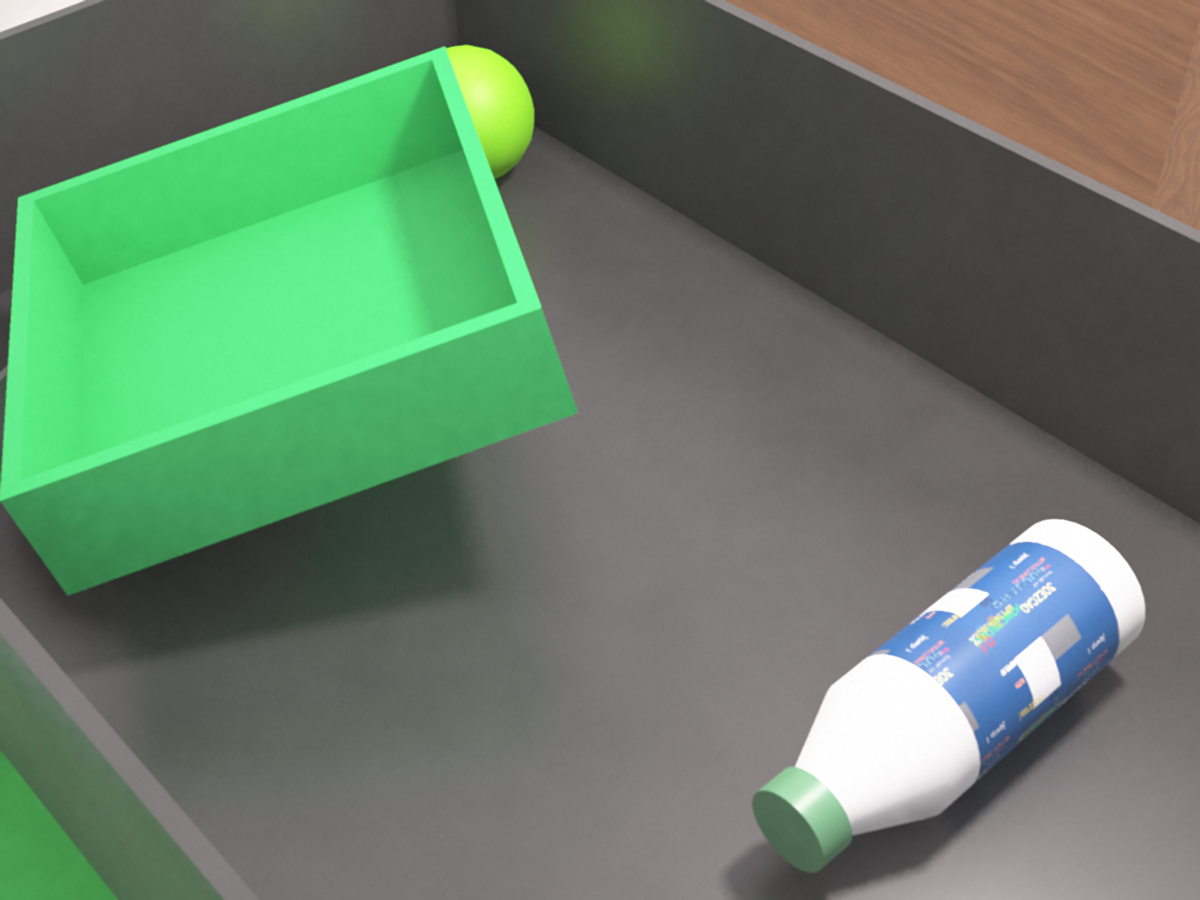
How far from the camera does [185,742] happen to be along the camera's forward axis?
1.859 feet

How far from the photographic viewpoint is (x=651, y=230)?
0.784 meters

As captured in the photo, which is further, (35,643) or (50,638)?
(50,638)

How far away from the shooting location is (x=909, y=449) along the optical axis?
0.669 meters

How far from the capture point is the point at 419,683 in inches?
22.99

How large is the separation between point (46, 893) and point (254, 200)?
0.983 feet

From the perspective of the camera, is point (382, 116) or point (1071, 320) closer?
point (1071, 320)

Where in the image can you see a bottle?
(954,692)

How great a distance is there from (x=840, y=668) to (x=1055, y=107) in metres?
1.298

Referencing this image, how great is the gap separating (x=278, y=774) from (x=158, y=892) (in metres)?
0.101

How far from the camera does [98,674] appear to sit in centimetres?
58.9

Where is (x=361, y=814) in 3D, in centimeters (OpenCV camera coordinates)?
(-7.9, 12.1, 54.4)

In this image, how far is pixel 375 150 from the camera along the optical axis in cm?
69.0

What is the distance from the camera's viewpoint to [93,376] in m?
0.647

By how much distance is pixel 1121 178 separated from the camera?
67.18 inches

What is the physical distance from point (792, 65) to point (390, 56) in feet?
0.821

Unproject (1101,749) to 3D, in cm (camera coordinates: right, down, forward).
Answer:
(17.1, 10.2, 55.8)

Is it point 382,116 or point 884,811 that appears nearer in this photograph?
point 884,811
